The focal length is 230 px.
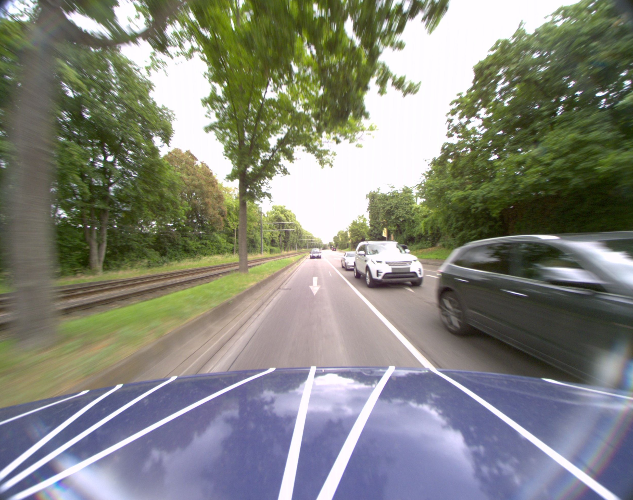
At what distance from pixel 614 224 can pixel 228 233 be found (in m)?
42.5

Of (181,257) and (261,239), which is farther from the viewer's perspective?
(261,239)

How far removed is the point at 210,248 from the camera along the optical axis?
3076 centimetres

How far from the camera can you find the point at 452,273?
4.21m

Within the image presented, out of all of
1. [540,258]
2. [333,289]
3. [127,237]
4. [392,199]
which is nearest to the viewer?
[540,258]

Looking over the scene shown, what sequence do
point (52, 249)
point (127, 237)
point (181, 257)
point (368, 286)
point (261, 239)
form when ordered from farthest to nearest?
point (261, 239)
point (181, 257)
point (127, 237)
point (52, 249)
point (368, 286)

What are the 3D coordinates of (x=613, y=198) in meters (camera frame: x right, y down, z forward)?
(15.49, -2.69, 12.30)

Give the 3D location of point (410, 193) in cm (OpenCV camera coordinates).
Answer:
(1603, -960, 3998)

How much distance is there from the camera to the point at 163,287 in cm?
1124

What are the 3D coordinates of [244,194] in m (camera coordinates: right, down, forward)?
(-2.98, -2.28, 9.60)

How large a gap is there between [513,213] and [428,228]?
44.7 ft

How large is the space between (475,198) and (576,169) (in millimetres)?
4443

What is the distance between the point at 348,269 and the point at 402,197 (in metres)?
26.7

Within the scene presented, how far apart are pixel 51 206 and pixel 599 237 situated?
29.9 meters

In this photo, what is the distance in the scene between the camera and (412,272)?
810 centimetres

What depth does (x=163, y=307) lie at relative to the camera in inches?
215

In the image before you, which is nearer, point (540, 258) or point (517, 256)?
point (540, 258)

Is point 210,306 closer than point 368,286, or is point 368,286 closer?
point 210,306

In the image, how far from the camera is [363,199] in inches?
1695

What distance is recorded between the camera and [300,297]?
8105 mm

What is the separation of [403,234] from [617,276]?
37.9 m

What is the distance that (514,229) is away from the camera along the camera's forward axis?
60.2ft

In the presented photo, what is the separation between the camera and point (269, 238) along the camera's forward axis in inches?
2355
